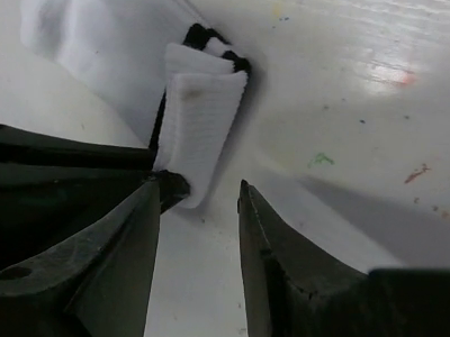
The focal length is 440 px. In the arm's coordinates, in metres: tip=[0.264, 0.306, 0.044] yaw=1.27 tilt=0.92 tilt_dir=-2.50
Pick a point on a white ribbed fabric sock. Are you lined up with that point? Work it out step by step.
White ribbed fabric sock: pixel (104, 16)
Where the gripper would land if it went straight down: (262, 166)
Gap right in the image ≈ -0.096 m
Gap up in the image ≈ 0.049 m
Image right, in the arm's axes = (cos(yaw), sin(yaw)) = (cos(1.27), sin(1.27)) = (0.296, 0.955)
Image up, in the arm's axes = (-sin(yaw), cos(yaw)) = (-0.955, 0.296)
Move = gap right · image right + gap up · image up = -0.096 · (0.296, 0.955) + 0.049 · (-0.955, 0.296) = (-0.075, -0.077) m
Target = tip + move = (0.264, 0.306) + (-0.075, -0.077) = (0.189, 0.229) m
Distance to move = √((-0.075)² + (-0.077)²) = 0.107 m
Lined up (within 0.02 m)? 0.107 ≥ 0.02, so no
